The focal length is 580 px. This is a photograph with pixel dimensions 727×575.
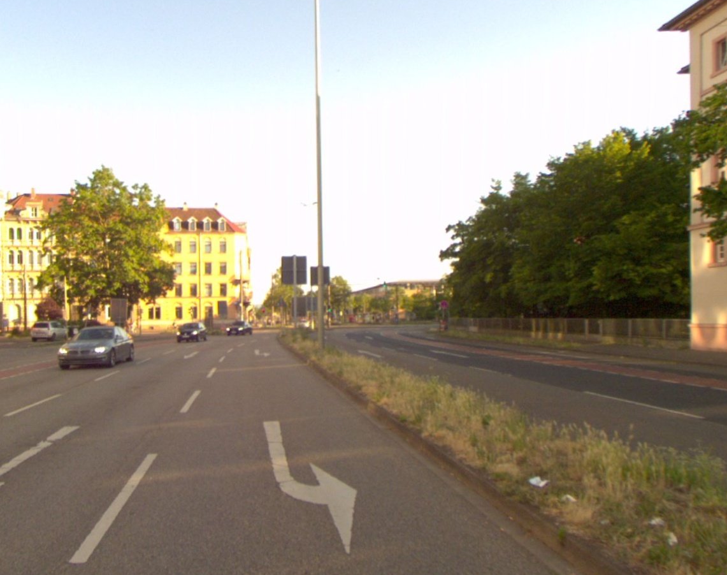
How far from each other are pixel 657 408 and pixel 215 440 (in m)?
7.84

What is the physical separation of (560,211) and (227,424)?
30193 millimetres

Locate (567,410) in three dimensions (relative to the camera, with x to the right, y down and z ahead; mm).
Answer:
(3233, 2113, 10695)

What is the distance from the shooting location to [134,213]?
51064mm

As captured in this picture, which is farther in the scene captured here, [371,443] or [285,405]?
[285,405]

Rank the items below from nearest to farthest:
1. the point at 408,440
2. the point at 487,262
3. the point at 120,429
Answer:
the point at 408,440, the point at 120,429, the point at 487,262

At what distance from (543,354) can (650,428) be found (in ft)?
57.7

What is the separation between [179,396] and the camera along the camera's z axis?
11774mm

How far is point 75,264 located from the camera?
170ft

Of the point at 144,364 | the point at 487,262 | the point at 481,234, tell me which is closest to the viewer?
the point at 144,364

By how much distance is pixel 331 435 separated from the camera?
8.15 meters

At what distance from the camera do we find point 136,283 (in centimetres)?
5383

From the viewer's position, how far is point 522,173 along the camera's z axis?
4797 centimetres

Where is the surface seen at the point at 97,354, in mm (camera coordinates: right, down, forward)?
(-9042, 2204, 17951)

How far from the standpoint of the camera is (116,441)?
744 cm

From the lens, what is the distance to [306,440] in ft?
25.4

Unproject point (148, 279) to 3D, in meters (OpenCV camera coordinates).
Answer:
(-20.36, -0.81, 51.20)

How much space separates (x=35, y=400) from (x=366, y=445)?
8203 mm

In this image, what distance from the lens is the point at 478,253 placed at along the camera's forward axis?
4061 cm

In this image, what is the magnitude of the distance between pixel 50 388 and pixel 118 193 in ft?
151

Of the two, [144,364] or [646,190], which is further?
[646,190]

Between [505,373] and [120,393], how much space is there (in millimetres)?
10466

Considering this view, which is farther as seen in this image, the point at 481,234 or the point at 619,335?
the point at 481,234
